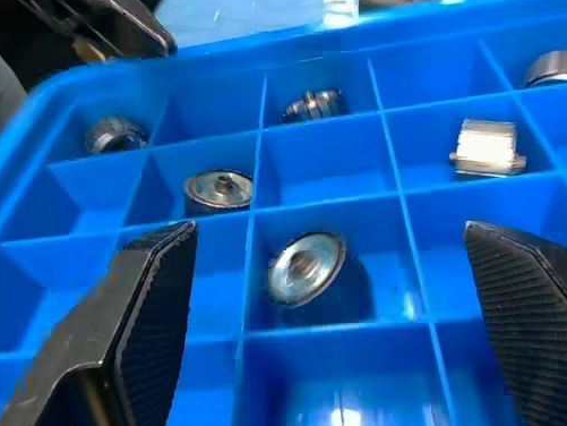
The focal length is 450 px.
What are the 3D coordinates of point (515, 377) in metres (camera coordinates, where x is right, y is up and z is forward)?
(0.042, -0.030, 0.082)

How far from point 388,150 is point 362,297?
57 mm

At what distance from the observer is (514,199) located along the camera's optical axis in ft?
0.500

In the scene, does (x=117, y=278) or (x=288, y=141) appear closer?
(x=117, y=278)

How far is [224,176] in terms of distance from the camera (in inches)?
7.50

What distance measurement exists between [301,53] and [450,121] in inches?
2.93

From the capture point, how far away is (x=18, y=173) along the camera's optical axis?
0.193 m

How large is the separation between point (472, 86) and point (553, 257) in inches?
5.99

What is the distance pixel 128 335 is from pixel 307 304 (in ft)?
0.291

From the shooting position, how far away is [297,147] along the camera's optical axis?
0.638 ft

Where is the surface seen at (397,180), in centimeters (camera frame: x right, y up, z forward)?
(4.1, 1.2, 16.0)

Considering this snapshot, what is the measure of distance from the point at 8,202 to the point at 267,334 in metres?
0.128

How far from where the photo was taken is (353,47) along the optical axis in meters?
0.203

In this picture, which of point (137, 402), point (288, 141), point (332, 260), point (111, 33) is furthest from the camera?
point (288, 141)

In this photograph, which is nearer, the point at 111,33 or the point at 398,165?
the point at 111,33

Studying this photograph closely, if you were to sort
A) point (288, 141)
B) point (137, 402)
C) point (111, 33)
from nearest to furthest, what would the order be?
point (137, 402) → point (111, 33) → point (288, 141)

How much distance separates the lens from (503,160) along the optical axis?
15.9cm

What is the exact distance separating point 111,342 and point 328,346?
0.082 m

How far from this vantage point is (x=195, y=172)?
0.205m

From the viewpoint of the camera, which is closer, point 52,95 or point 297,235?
point 297,235

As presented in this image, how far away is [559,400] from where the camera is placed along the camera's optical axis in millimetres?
69

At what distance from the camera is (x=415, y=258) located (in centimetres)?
13.9

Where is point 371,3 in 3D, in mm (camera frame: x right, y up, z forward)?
(57, 135, 283)
